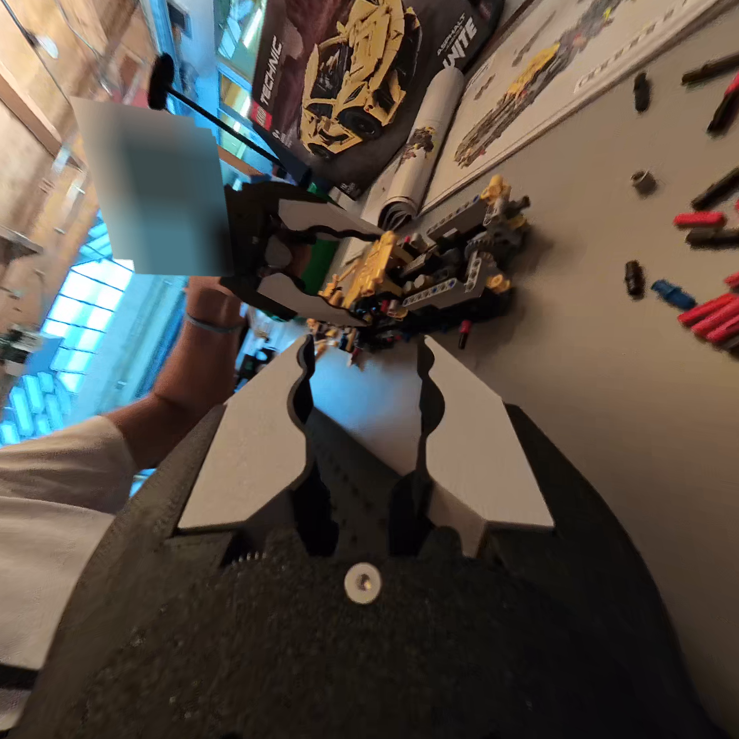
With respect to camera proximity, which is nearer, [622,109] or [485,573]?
[485,573]

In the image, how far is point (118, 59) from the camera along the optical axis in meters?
4.124

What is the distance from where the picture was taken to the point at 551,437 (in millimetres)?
148

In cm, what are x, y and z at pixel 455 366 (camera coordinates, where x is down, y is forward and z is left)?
(-0.1, 11.0, -3.1)

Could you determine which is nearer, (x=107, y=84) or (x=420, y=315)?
(x=420, y=315)

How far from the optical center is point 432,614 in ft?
0.151

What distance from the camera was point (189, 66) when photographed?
4.949 metres

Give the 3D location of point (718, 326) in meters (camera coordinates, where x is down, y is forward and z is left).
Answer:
(-0.015, 0.110, -0.124)

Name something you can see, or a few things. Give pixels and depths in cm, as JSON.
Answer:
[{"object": "dark set box", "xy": [360, 80], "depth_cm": 47.9}]

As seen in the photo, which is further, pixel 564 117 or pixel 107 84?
pixel 107 84

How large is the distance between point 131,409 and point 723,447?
0.530m

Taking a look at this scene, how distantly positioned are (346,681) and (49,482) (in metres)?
0.453

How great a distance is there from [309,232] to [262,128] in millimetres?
521

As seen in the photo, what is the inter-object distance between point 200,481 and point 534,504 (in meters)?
0.073

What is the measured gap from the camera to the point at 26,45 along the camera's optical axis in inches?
120.97

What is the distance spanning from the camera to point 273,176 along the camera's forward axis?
3.774 metres

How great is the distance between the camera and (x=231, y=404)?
0.093m

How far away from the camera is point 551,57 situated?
0.848 feet
